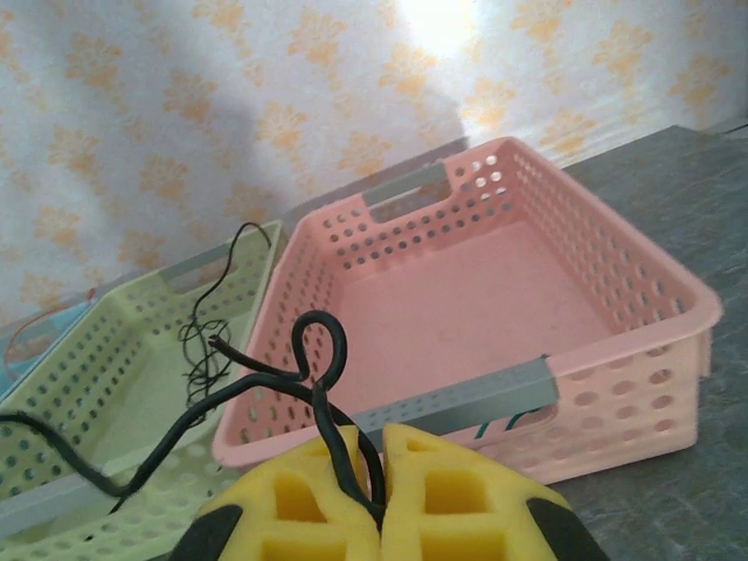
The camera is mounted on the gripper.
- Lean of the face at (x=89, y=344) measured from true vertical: 4°
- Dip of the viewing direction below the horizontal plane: 27°
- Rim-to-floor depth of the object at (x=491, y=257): 3.1 in
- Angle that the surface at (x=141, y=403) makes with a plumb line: 89°
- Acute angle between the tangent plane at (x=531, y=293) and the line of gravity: 89°
